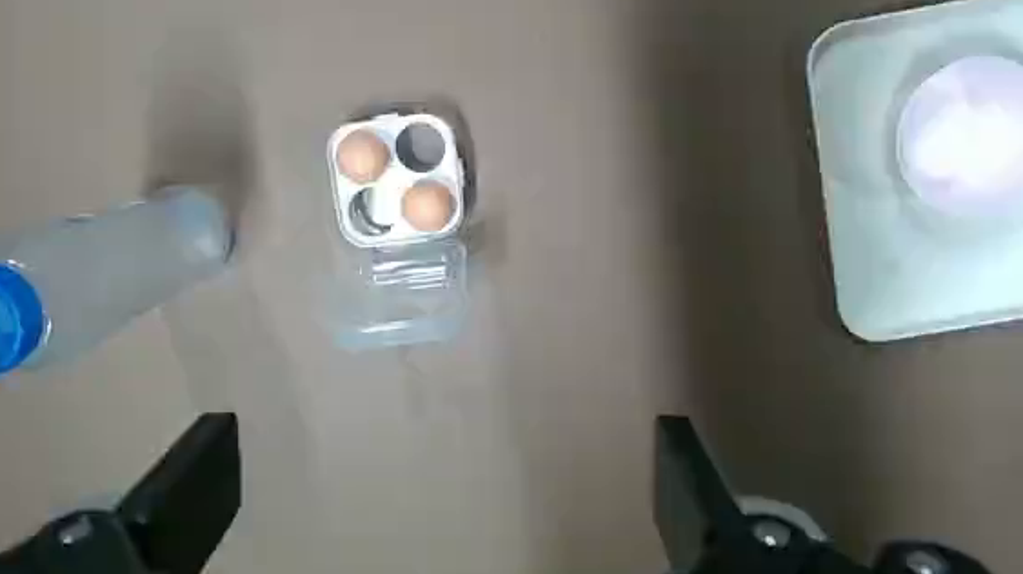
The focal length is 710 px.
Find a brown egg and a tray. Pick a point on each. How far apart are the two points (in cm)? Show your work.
Brown egg: at (362, 155), depth ≈ 55.7 cm
Tray: at (914, 273), depth ≈ 58.4 cm
Gap in the image plane ≈ 46.5 cm
Depth gap = 58.4 − 55.7 = 2.7 cm
Total distance = √(gap in the image plane² + depth gap²) = √(46.5² + 2.7²) = 46.6 cm
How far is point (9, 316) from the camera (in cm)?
37.6
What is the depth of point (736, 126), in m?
0.58
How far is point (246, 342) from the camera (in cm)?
62.7
